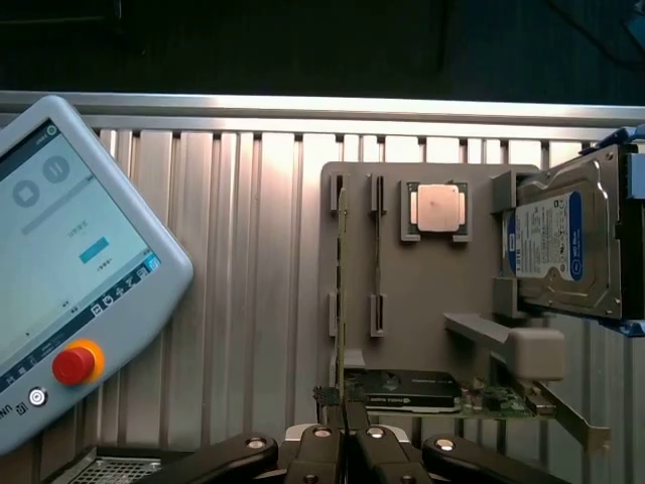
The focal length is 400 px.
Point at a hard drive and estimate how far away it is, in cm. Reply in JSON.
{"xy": [571, 227], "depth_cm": 26.1}
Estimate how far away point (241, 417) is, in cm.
37.0
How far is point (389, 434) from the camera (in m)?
0.110
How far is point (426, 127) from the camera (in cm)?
38.5
